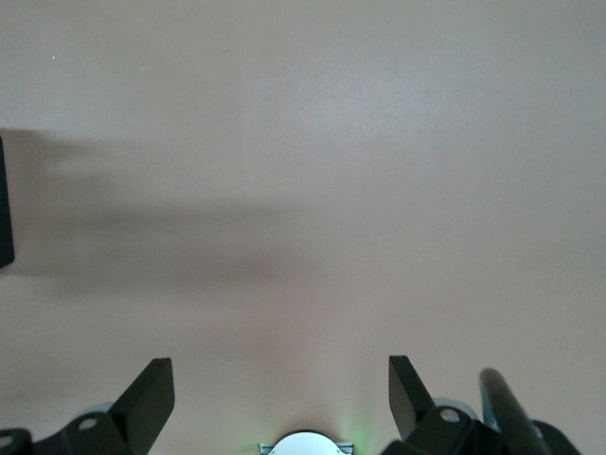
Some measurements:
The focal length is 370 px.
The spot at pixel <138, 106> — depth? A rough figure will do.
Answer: 0.59 m
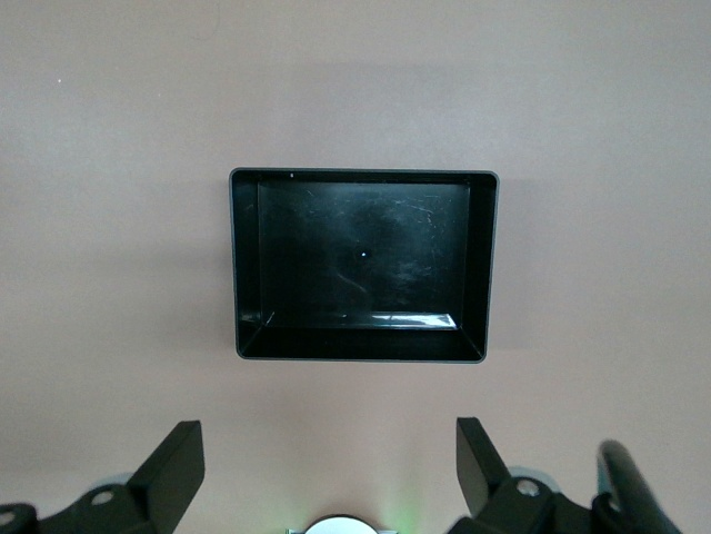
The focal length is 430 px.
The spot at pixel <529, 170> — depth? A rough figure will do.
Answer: 0.60 m
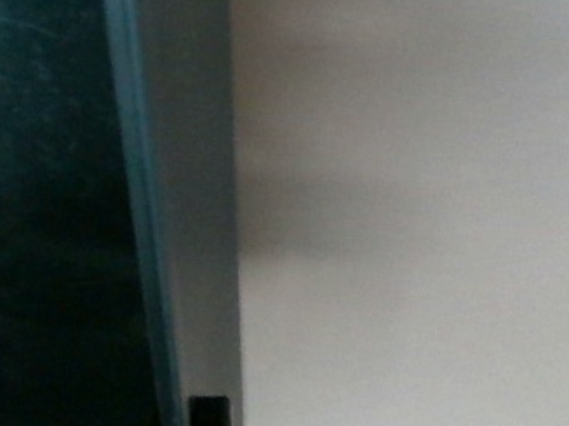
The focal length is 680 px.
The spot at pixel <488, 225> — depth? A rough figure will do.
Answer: 0.24 m
